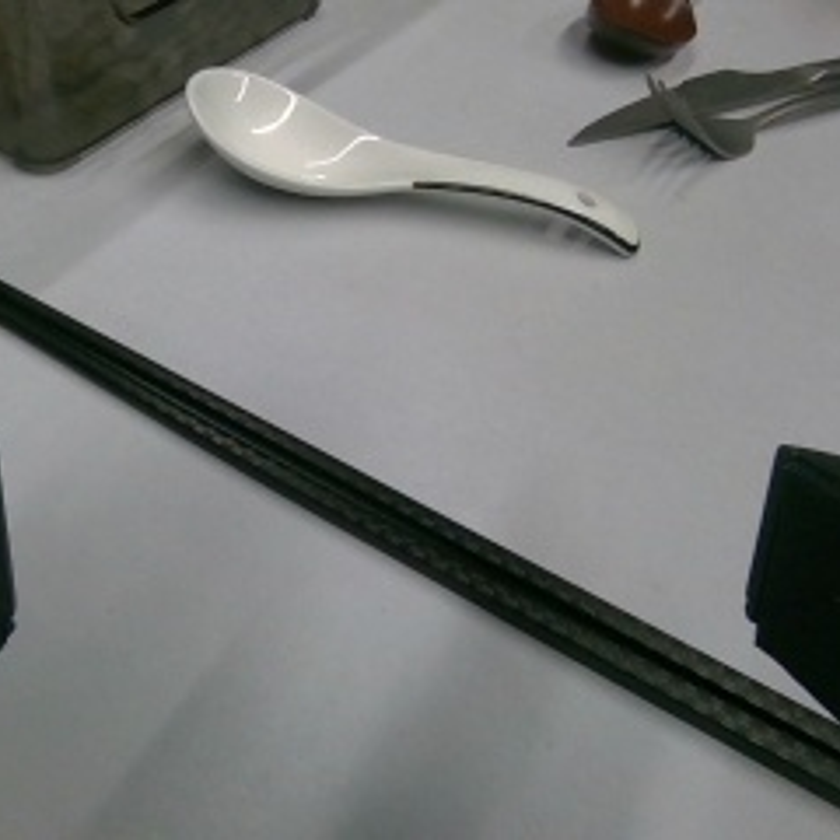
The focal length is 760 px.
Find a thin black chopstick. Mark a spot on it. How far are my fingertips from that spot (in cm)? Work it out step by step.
Where the fingertips would meet: pixel (376, 470), depth ≈ 11.4 cm
Thin black chopstick: pixel (593, 631), depth ≈ 14.7 cm
Ahead = object depth - fingertip depth = 14.7 - 11.4 = 3.3 cm
Right of the fingertips ≈ 4.5 cm
Down from the fingertips ≈ 3.4 cm
Distance = √(ahead² + right² + down²) = √(3.3² + 4.5² + 3.4²) = 6.5 cm
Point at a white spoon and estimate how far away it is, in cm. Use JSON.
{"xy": [278, 134], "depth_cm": 21.2}
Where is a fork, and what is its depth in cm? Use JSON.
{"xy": [722, 131], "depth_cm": 26.6}
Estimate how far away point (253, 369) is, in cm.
18.1
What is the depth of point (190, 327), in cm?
18.6
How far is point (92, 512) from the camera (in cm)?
15.3
